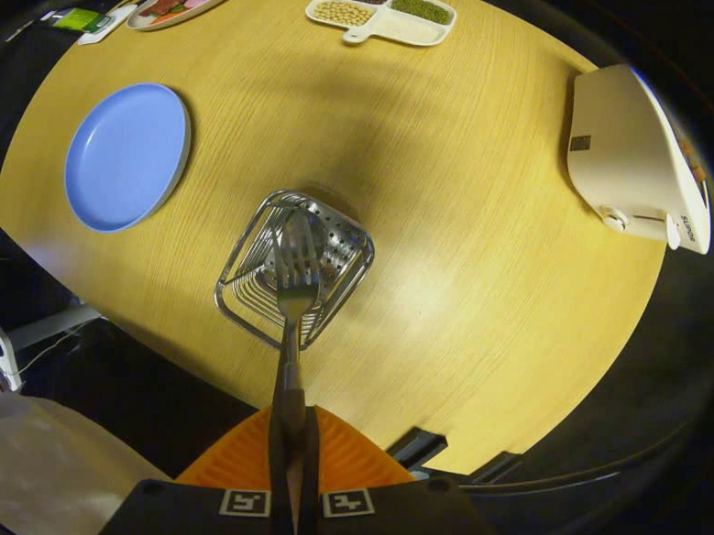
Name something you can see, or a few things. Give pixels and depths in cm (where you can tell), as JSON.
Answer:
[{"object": "round wooden table", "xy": [484, 254], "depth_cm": 26.9}, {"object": "blue plate", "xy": [126, 156], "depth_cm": 25.4}, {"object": "fork", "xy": [295, 291]}, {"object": "wire cutlery holder", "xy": [245, 286]}]

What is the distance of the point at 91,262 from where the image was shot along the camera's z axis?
0.284 m

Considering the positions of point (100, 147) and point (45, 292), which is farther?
point (45, 292)

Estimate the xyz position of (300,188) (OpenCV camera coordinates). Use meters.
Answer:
(-0.050, -0.085, 0.266)

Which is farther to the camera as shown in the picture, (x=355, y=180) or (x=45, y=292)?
(x=45, y=292)

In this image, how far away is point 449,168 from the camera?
0.259 m

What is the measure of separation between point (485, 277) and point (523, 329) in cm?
8.1

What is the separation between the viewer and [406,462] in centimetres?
31.0

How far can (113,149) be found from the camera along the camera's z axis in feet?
0.821

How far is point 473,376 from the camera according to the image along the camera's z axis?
28.6cm

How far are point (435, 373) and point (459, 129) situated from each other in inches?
10.93

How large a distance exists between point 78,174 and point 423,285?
1.470 feet

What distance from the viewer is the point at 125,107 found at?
0.763 feet

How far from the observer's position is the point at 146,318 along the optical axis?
0.293 m

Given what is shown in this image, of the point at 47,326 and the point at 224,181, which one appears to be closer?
the point at 224,181

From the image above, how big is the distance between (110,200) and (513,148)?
452mm

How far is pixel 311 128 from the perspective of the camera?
256 mm

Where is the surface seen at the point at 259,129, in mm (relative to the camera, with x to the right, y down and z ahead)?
(-87, -159, 257)
